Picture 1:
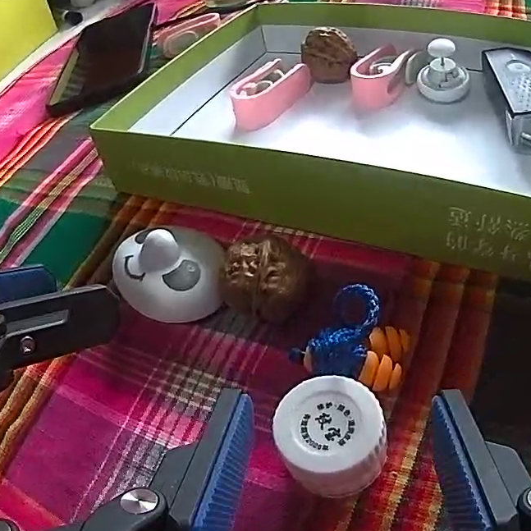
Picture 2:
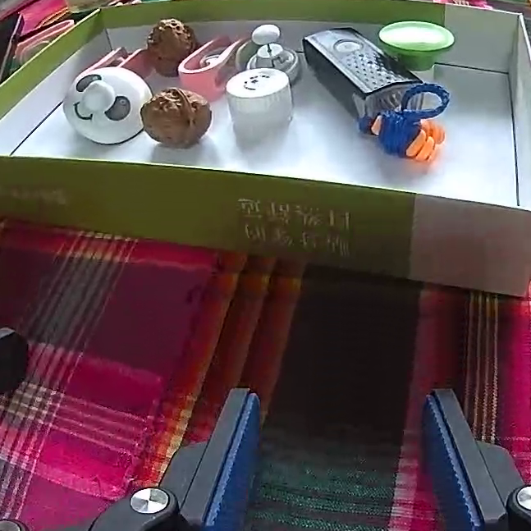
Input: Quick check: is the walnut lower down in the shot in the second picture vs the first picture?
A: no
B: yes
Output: A: no
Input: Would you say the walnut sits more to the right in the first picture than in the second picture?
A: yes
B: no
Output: A: yes
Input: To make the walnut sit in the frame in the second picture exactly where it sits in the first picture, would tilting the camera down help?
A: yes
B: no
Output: B: no
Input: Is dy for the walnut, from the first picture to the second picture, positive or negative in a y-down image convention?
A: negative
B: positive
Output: A: negative
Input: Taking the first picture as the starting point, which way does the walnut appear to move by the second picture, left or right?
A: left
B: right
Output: A: left
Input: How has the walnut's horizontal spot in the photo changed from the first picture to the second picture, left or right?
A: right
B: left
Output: B: left
